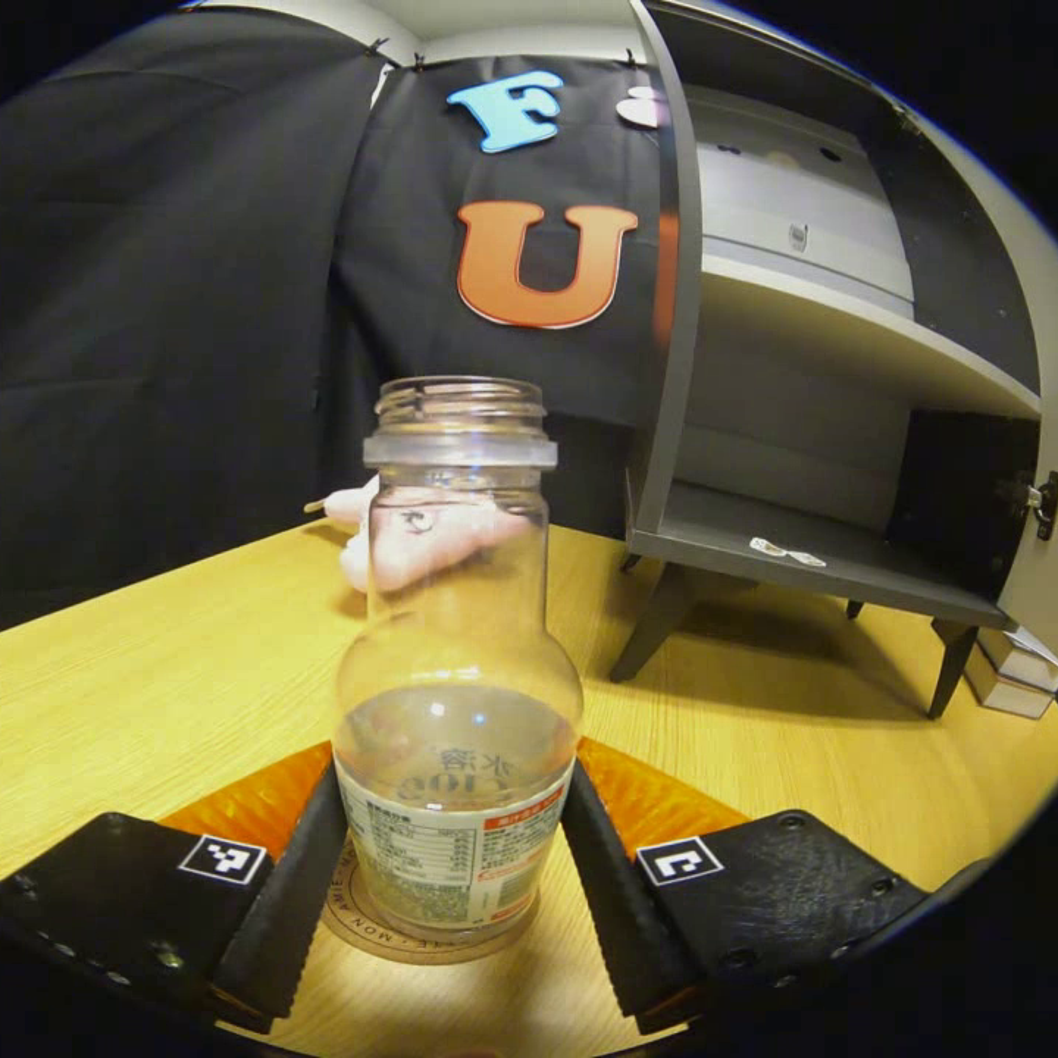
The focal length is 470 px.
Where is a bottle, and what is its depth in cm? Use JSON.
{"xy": [454, 685], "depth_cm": 9.1}
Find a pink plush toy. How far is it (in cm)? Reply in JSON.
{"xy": [435, 534], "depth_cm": 9.2}
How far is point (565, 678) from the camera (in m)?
0.10
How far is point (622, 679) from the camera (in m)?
0.29
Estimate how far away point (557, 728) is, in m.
0.10
